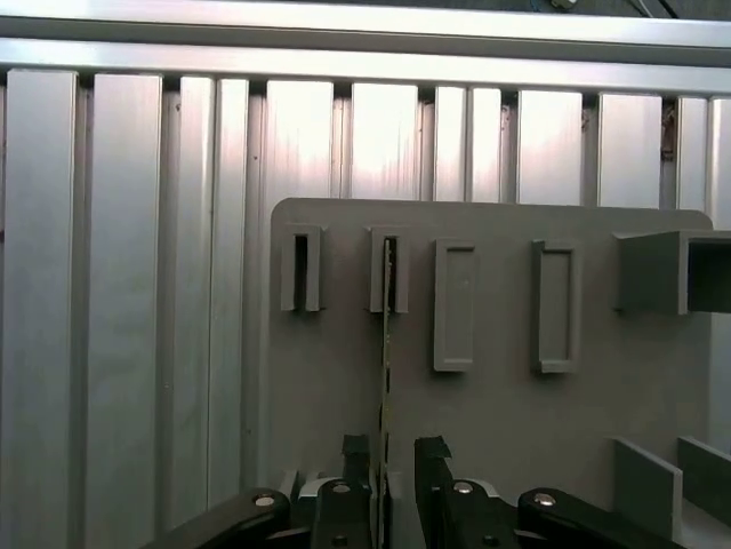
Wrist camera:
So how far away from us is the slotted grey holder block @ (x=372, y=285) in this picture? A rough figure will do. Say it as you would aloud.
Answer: Nineteen centimetres
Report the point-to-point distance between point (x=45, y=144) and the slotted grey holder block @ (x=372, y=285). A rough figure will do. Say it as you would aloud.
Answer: Seventeen centimetres
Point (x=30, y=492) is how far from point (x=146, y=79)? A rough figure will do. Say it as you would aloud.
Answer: Twenty centimetres
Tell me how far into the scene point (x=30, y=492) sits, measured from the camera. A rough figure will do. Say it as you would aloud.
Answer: Twenty-one centimetres
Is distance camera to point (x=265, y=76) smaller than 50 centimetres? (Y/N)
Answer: Y
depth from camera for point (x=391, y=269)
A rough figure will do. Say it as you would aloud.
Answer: Eighteen centimetres
